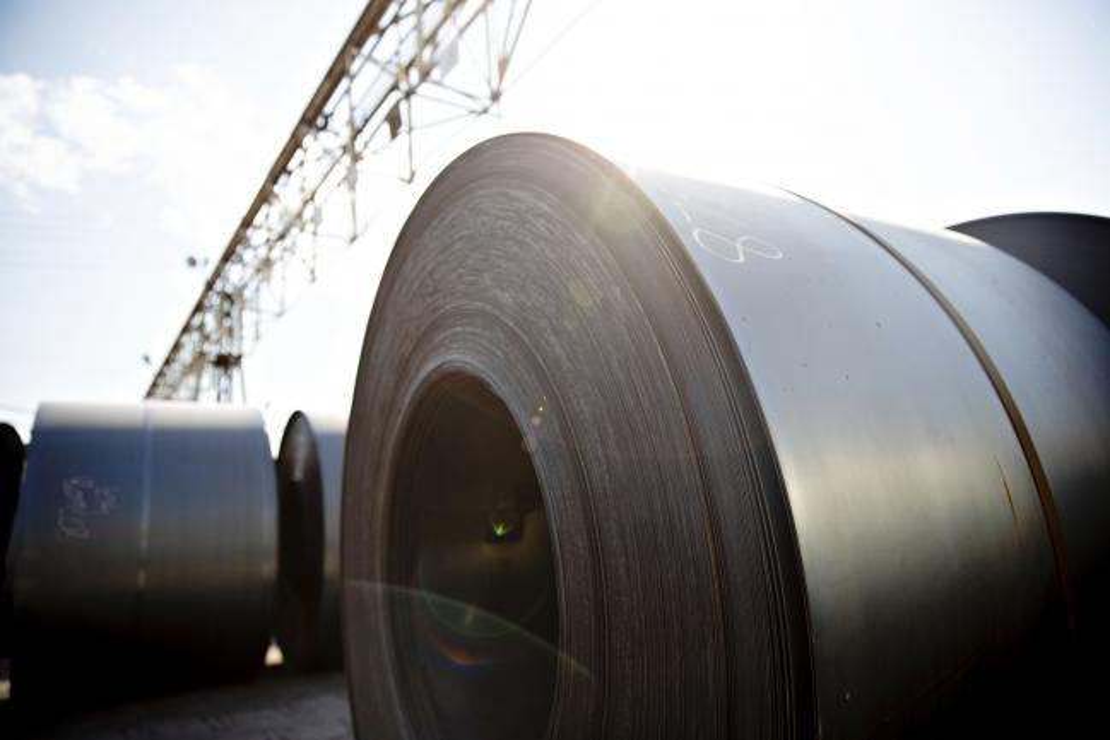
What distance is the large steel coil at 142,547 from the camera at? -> 15.1 feet or so.
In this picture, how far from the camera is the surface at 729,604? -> Close to 5.4 feet.
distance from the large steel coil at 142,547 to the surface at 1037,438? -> They're about 14.8 feet apart.
